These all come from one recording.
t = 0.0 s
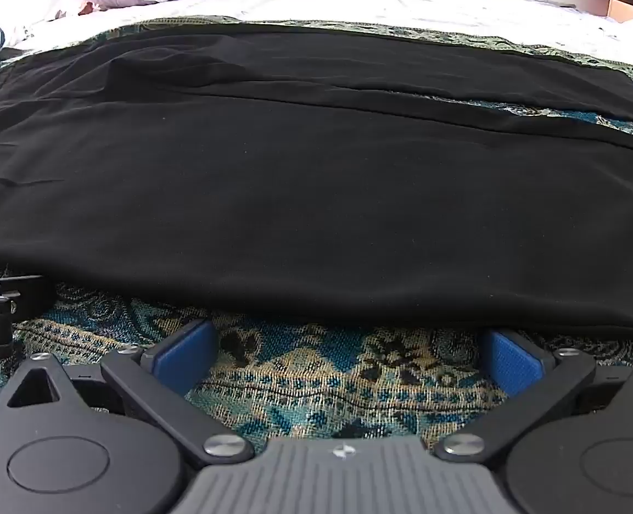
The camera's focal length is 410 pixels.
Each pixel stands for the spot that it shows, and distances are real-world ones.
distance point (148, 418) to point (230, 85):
10.5 inches
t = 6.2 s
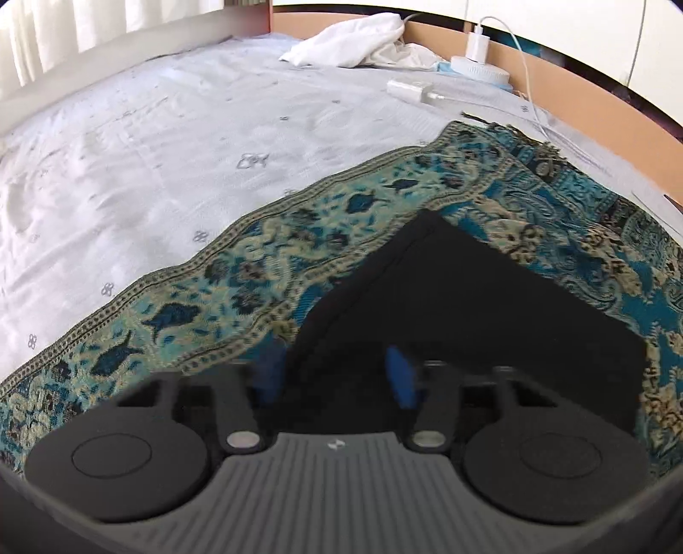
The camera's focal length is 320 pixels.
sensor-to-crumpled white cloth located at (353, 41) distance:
20.6 inches
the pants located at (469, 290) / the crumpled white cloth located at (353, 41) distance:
23.3 inches
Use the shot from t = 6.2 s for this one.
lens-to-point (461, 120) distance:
14.2 inches
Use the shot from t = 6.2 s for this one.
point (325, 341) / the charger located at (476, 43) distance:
25.5 inches
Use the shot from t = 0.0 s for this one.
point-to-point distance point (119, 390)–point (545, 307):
5.0 inches
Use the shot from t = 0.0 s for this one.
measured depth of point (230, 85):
11.0 inches
